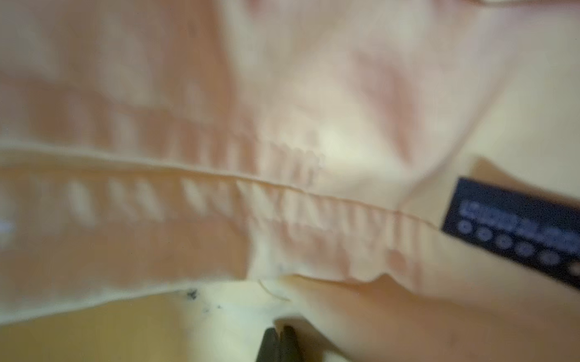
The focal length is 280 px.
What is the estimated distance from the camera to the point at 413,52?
0.239ft

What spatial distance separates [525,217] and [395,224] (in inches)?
1.14

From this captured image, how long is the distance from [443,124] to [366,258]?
41mm

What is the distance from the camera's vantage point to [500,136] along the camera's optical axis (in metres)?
0.069

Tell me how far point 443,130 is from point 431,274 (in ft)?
0.123

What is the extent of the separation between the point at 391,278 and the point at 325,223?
0.98 inches

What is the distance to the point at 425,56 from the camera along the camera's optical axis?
0.237 feet

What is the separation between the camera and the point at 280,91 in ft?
0.264

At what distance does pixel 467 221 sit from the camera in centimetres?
7.5

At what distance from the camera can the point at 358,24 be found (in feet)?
0.244

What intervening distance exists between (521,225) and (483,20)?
0.046 m

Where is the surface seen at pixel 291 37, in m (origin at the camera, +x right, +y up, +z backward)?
(0.000, 0.037, -0.077)

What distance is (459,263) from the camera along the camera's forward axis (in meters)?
0.077

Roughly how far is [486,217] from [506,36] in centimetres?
3.9

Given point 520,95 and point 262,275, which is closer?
point 520,95

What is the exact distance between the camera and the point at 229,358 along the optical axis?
4.20 inches

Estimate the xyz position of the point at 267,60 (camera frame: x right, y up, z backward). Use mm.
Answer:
(-6, 31, -78)

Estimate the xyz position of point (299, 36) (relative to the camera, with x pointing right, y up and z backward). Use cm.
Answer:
(0.2, 3.7, -7.7)

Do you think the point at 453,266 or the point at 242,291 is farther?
the point at 242,291

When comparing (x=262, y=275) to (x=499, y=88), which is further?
(x=262, y=275)

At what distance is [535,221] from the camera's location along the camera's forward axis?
0.067 meters
